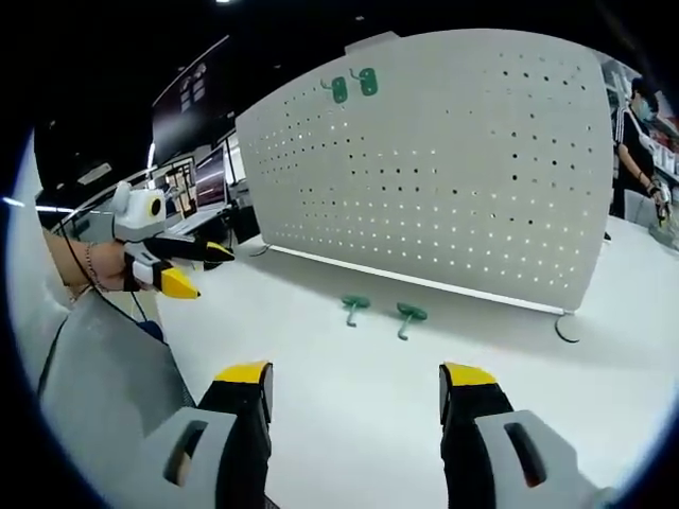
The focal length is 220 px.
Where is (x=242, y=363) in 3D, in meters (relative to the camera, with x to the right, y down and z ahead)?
(-0.147, 0.136, 0.250)

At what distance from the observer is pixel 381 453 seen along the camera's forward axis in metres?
0.14

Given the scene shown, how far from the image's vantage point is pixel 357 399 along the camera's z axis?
7.72 inches

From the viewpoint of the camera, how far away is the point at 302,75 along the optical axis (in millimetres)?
280

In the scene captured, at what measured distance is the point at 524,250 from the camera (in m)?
0.23

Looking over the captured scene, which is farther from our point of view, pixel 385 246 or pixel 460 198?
pixel 385 246

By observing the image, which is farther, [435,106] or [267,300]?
[267,300]

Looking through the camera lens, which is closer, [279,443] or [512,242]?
[279,443]

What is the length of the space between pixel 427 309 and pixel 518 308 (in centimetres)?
14.3

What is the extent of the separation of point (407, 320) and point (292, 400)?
6.77 inches

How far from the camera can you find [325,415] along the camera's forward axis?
0.18 meters

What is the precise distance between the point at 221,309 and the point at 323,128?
0.37 m

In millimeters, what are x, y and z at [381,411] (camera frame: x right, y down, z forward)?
(27, 145, 179)

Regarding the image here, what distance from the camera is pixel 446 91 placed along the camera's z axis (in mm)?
193

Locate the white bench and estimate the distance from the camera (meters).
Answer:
[350, 414], 0.181 meters

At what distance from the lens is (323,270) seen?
0.44 metres

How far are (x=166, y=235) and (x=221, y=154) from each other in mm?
608

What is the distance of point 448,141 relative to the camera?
22.7 centimetres

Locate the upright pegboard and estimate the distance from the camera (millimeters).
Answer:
(456, 159), 232 millimeters
